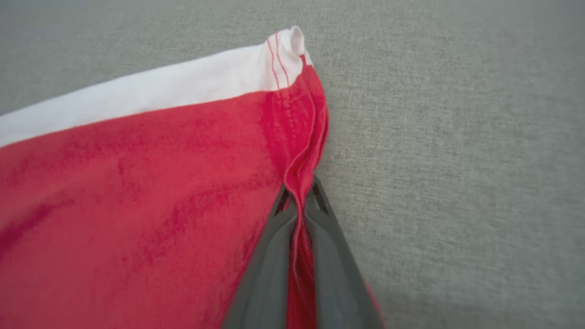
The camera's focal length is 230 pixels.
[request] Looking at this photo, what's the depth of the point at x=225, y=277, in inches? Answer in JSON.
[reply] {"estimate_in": 3.7}
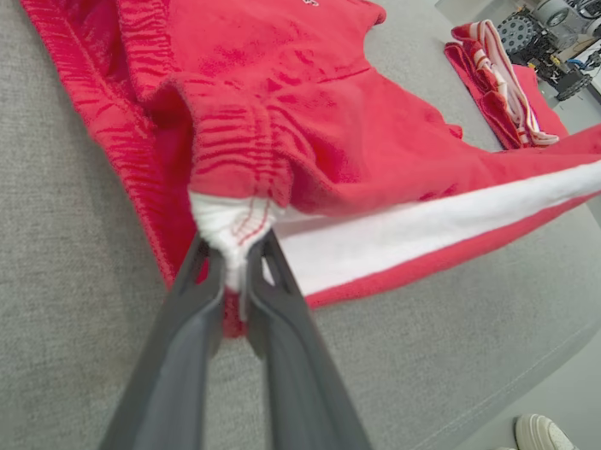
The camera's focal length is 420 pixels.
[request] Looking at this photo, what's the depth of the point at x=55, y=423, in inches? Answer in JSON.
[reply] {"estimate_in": 4.4}
